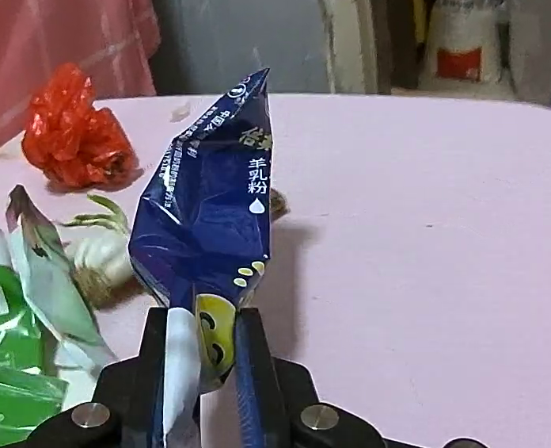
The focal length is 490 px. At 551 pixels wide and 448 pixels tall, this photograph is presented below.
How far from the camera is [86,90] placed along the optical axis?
27.9cm

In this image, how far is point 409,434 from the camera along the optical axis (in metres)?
0.139

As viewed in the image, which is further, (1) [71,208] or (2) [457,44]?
(2) [457,44]

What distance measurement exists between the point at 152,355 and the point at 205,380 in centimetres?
2.4

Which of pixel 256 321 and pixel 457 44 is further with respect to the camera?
pixel 457 44

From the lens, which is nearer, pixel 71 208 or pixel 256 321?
pixel 256 321

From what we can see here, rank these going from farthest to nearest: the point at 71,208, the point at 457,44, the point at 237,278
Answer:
the point at 457,44
the point at 71,208
the point at 237,278

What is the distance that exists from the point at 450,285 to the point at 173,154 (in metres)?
0.118

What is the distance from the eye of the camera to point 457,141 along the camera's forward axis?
27.0 centimetres

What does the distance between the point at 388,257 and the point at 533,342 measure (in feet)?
0.240

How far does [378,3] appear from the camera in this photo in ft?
2.105

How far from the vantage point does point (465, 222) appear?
0.703 ft

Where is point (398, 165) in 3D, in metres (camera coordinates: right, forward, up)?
(0.068, 0.259, 0.031)

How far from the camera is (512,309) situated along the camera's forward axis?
0.558 ft

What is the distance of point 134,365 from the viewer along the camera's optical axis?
0.093 meters

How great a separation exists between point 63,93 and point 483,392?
0.888ft

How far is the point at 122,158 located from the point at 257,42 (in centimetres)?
40.7

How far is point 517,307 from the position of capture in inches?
6.71

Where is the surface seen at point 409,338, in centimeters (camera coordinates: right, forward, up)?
(4.9, 16.9, -4.1)

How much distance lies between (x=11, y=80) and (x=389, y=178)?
33.7 centimetres

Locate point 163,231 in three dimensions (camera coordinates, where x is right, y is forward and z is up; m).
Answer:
(-0.033, 0.142, -0.002)

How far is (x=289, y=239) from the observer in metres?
0.224

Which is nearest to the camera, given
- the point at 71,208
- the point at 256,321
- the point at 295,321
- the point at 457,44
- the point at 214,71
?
the point at 256,321
